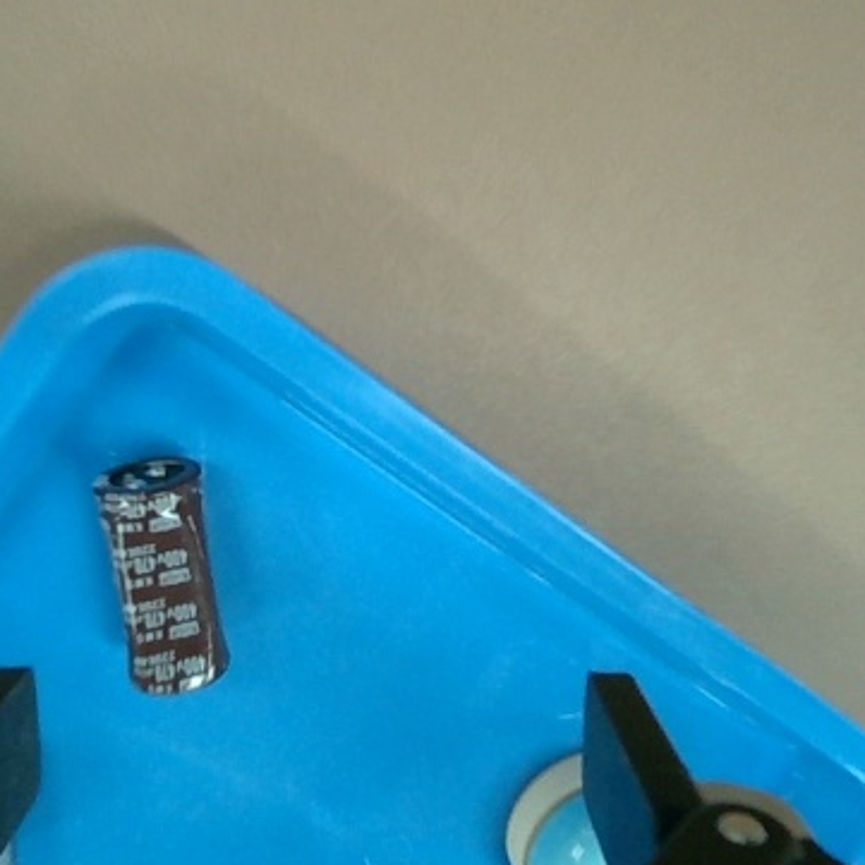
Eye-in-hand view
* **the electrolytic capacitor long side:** 6.6 centimetres
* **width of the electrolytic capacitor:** 2.5 centimetres
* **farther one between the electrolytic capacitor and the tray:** the tray
